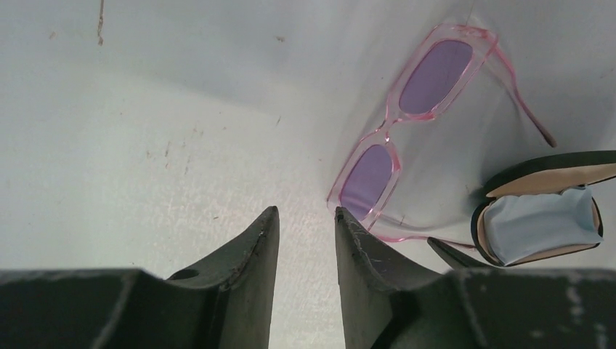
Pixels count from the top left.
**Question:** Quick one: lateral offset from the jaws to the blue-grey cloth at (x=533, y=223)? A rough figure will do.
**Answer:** right: 22 centimetres

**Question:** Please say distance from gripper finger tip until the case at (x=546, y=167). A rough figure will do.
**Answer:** about 20 centimetres

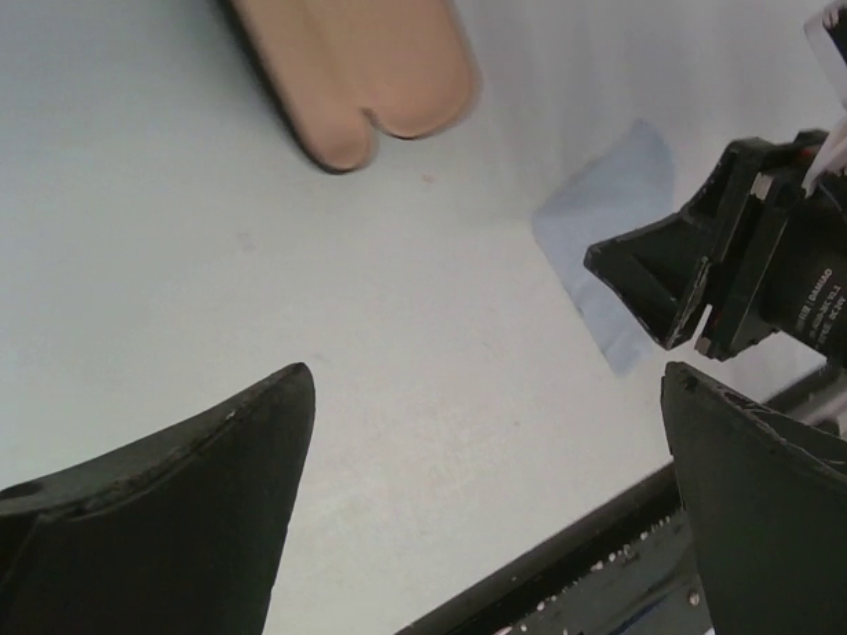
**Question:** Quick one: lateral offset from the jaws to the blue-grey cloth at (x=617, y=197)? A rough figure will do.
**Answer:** right: 9 centimetres

